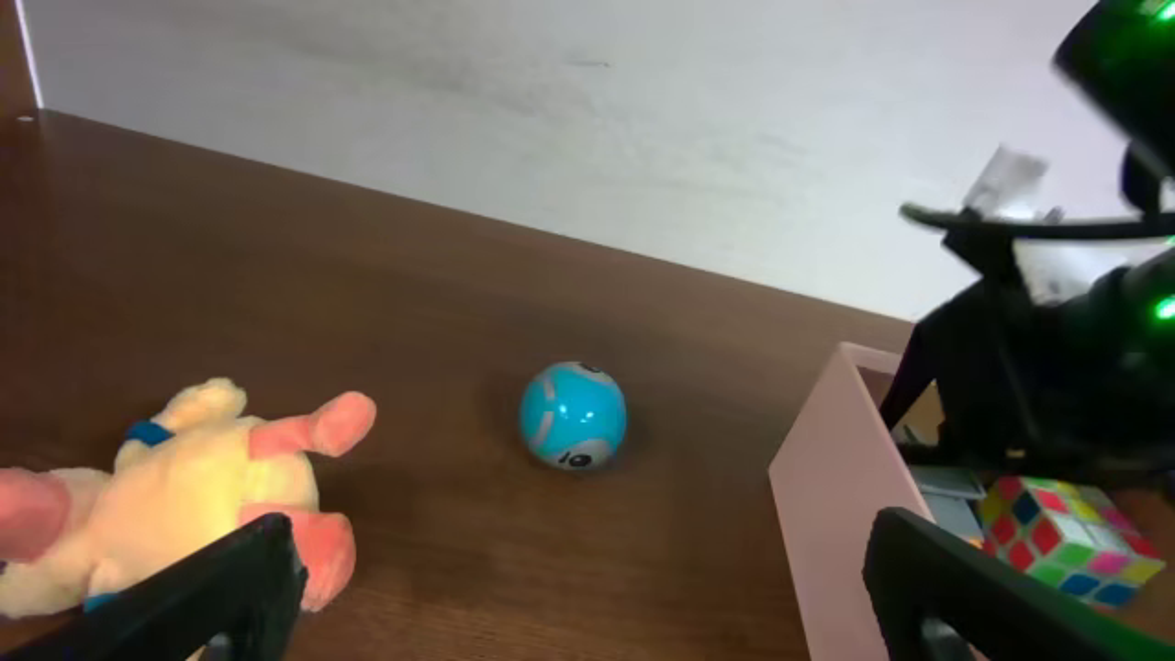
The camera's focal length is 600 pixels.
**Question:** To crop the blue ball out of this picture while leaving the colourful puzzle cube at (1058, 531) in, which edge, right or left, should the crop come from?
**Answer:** left

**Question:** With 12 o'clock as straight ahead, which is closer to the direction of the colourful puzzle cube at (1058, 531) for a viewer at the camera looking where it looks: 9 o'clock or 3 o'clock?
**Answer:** 3 o'clock

